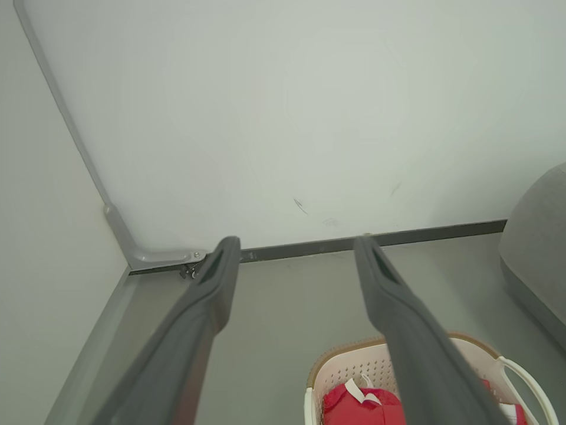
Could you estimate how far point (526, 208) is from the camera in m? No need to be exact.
approx. 0.53 meters

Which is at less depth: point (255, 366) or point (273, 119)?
point (255, 366)

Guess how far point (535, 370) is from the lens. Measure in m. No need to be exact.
approx. 0.49 meters

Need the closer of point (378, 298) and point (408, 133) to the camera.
point (378, 298)

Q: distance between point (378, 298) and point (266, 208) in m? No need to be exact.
approx. 0.73 meters

